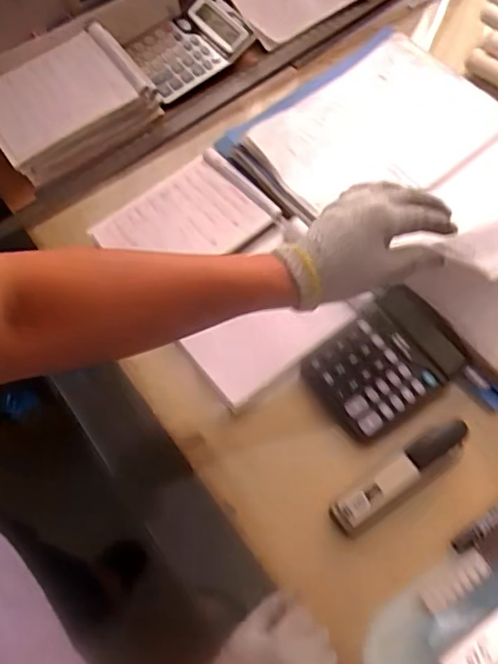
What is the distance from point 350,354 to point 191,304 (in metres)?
0.224

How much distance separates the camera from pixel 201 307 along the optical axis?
1.479ft

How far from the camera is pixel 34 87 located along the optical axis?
731 mm

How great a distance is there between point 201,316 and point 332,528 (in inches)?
12.32

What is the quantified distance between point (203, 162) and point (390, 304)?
28.8 centimetres

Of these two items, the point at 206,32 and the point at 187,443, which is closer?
the point at 187,443

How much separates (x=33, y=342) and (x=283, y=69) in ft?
1.918

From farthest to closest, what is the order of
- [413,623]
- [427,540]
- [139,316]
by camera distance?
[427,540] > [413,623] > [139,316]

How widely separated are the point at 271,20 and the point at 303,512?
24.75 inches

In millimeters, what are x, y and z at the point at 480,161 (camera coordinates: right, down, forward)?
(280, -205, 712)

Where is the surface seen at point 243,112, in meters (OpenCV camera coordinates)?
(-0.008, -0.294, 0.798)

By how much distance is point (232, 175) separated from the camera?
2.295 feet

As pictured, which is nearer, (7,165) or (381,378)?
(381,378)

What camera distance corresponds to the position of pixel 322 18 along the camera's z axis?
0.832 meters

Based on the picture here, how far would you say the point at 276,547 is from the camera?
2.085 feet

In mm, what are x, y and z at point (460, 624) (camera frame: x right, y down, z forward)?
(187, 259, 492)

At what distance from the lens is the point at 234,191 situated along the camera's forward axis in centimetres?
70.1

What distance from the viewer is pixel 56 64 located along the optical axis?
74.8cm

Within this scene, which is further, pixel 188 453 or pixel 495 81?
pixel 495 81

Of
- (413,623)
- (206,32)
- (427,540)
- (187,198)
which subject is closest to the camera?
(413,623)

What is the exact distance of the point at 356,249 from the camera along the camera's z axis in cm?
45.8

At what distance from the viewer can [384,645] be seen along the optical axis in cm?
51.9

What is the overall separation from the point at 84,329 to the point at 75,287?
0.032 metres
